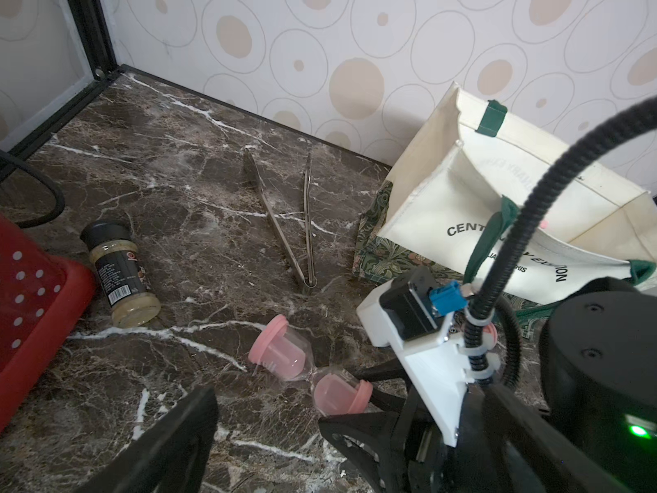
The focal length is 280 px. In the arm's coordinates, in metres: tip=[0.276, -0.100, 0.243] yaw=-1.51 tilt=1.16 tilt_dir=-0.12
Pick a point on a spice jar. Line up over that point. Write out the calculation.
Spice jar: at (122, 273)
Spot straight below the gripper: (258, 447)
Offset right in the image ≈ -0.161 m
Offset up in the image ≈ 0.127 m
Image right, in the arm's axes = (cos(yaw), sin(yaw)) = (cos(-1.51), sin(-1.51)) = (0.061, -0.998)
Image up, in the arm's axes = (-sin(yaw), cos(yaw)) = (0.998, 0.061)
Move = offset right * image right + offset up * image up = -0.161 * (0.061, -0.998) + 0.127 * (0.998, 0.061) = (0.117, 0.168) m
New position = tip + move = (0.276, -0.100) + (0.117, 0.168) = (0.393, 0.068) m
Distance to move = sqrt(0.117^2 + 0.168^2) = 0.205 m
Lined up to begin with (within 0.02 m)? 0.205 >= 0.02, so no
